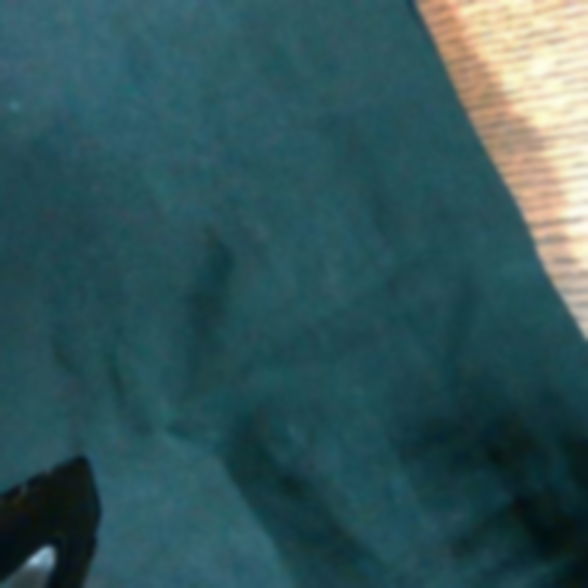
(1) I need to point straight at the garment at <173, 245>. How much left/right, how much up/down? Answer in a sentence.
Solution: I'd say 1.7 inches left and 1.2 inches up.
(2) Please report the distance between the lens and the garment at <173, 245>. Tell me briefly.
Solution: 4.9 inches, roughly.
